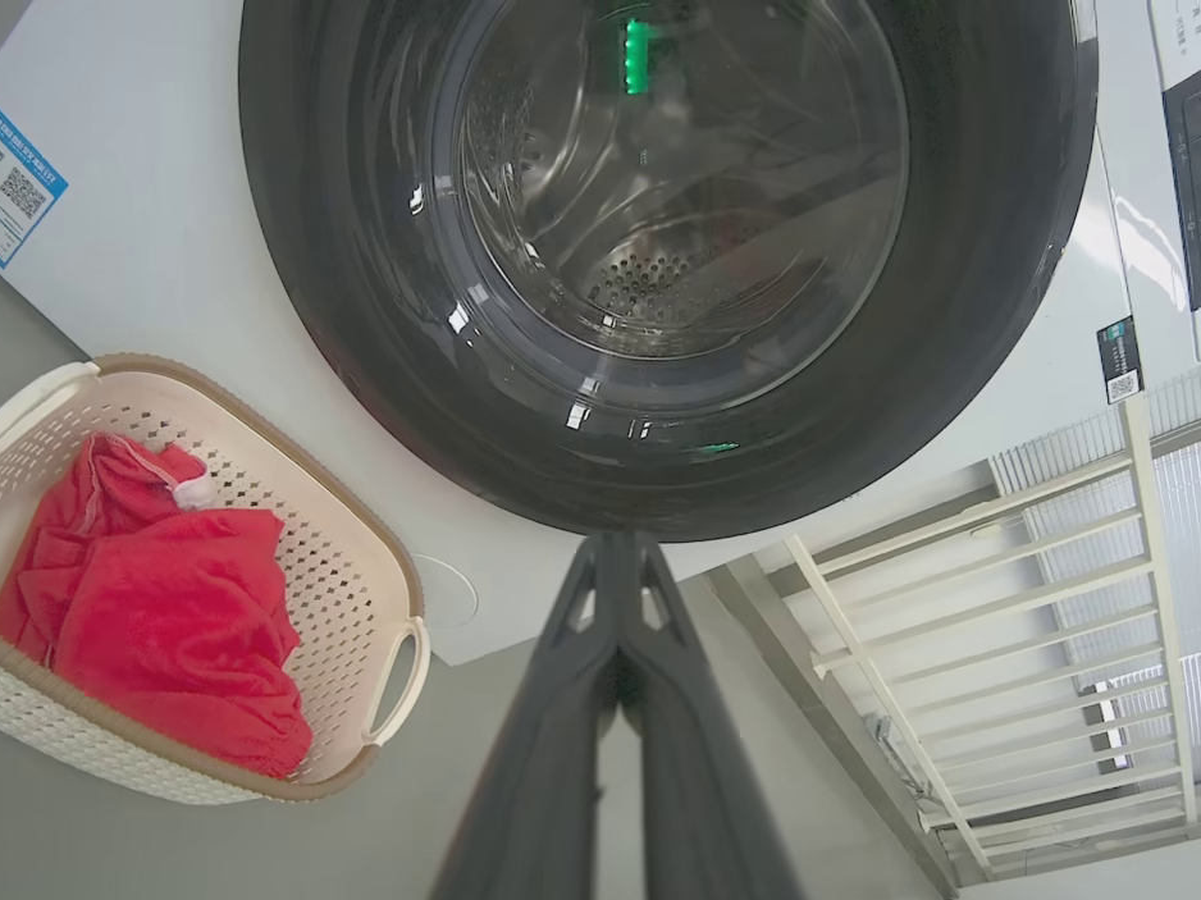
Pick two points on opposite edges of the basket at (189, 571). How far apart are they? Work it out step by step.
Physical size ≈ 23.4 cm
Endpoints: (63, 761), (281, 434)
Size in pixels = √((281 − 63)² + (761 − 434)²) = 393 px
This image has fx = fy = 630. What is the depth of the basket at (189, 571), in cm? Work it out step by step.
Depth = focal length × physical size / size in pixels = 630 × 23.4 / 393 = 37.5 cm
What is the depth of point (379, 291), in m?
0.402
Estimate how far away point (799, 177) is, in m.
0.401
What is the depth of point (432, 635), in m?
0.626
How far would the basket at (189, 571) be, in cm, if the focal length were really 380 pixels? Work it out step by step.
Depth = focal length × physical size / size in pixels = 380 × 23.4 / 393 = 22.6 cm
